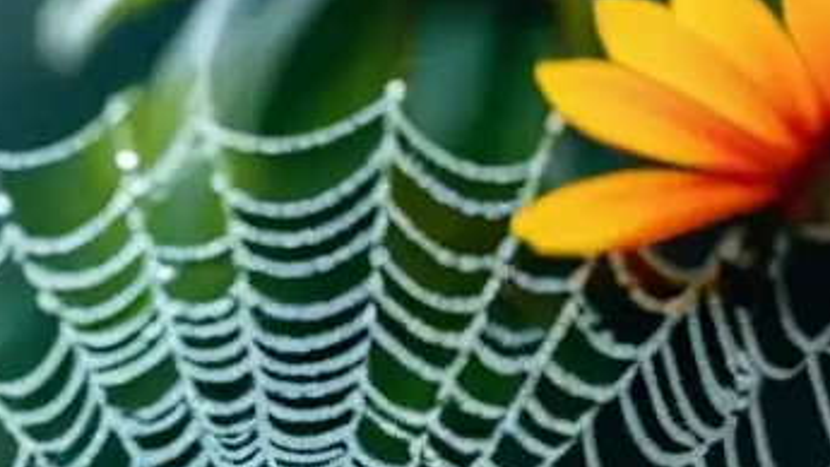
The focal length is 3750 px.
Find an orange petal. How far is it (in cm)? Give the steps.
Pixel: (633, 210)
Opposite edges: (516, 229), (775, 188)
Apparent size = sqrt((775 - 516)^2 + (229 - 188)^2) = 262 px
Real size: about 3.6 cm
Distance from the camera = focal length * real size / apparent size = 3750 * 3.6 / 262 = 51.5 cm
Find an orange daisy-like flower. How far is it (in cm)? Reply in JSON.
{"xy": [742, 107], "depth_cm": 50.2}
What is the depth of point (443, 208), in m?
0.59
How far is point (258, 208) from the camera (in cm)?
59.1
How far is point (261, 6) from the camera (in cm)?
60.2
